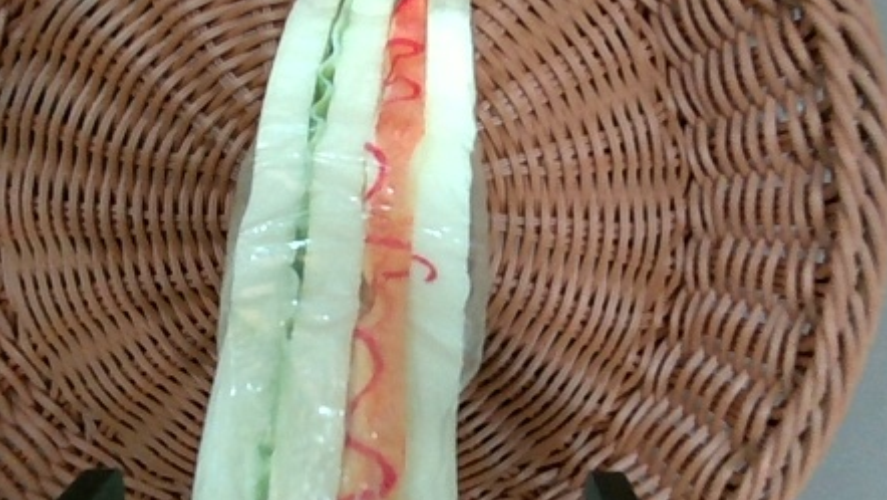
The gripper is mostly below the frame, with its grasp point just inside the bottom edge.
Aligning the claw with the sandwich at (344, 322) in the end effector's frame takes 3 millimeters to the left and 36 millimeters up.
